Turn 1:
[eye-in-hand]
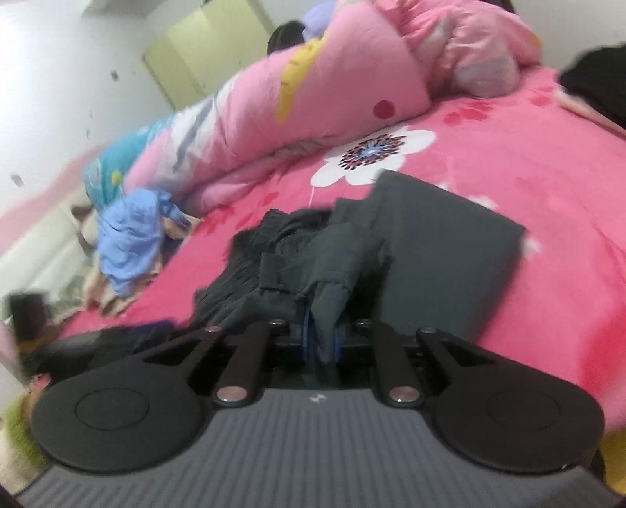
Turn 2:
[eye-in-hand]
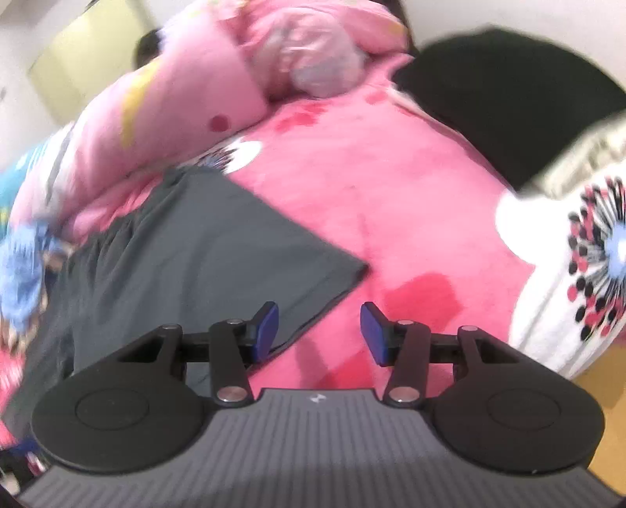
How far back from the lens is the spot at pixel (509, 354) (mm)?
70 mm
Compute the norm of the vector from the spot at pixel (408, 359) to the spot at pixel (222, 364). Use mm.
50 mm
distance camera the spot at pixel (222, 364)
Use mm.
70 mm
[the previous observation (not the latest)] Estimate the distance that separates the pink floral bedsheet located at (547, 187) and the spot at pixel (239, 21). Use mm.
2268 mm
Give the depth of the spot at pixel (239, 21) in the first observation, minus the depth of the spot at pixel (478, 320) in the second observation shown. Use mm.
1429 mm
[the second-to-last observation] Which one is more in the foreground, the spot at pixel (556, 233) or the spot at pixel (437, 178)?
The spot at pixel (556, 233)
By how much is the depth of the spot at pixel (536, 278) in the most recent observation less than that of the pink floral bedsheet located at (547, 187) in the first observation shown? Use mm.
60 mm
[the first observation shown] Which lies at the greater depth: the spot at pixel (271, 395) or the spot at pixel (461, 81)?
The spot at pixel (461, 81)
